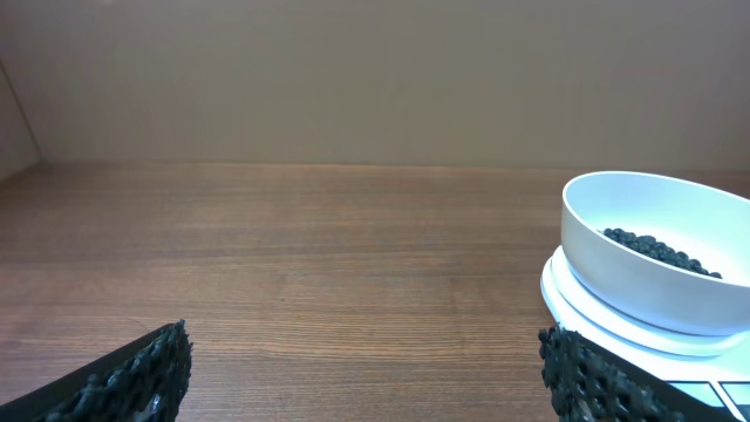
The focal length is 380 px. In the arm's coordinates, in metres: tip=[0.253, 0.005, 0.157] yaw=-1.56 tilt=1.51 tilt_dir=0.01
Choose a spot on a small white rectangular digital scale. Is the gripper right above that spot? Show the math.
Small white rectangular digital scale: pixel (701, 362)
Where the gripper would land: below the picture
Gap right in the picture ≈ 0.232 m
Gap up in the picture ≈ 0.114 m
Picture right, in the arm's axes = (cos(yaw), sin(yaw)) = (cos(-1.56), sin(-1.56)) = (0.011, -1.000)
Picture up, in the arm's axes = (-sin(yaw), cos(yaw)) = (1.000, 0.011)
Move = gap right × picture right + gap up × picture up = 0.232 × (0.011, -1.000) + 0.114 × (1.000, 0.011) = (0.117, -0.231) m
Goal = tip + move = (0.253, 0.005) + (0.117, -0.231) = (0.370, -0.226) m
Distance to move = √(0.117² + (-0.231)²) = 0.259 m
Lined up (within 0.02 m)? 0.259 ≥ 0.02, so no
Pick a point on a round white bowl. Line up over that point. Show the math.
Round white bowl: pixel (694, 216)
Where the gripper would land: below the picture
Gap right in the picture ≈ 0.290 m
Gap up in the picture ≈ 0.232 m
Picture right, in the arm's axes = (cos(yaw), sin(yaw)) = (cos(-1.56), sin(-1.56)) = (0.011, -1.000)
Picture up, in the arm's axes = (-sin(yaw), cos(yaw)) = (1.000, 0.011)
Move = gap right × picture right + gap up × picture up = 0.290 × (0.011, -1.000) + 0.232 × (1.000, 0.011) = (0.235, -0.287) m
Goal = tip + move = (0.253, 0.005) + (0.235, -0.287) = (0.488, -0.282) m
Distance to move = √(0.235² + (-0.287)²) = 0.371 m
Lined up to begin with (within 0.02 m)? 0.371 ≥ 0.02, so no
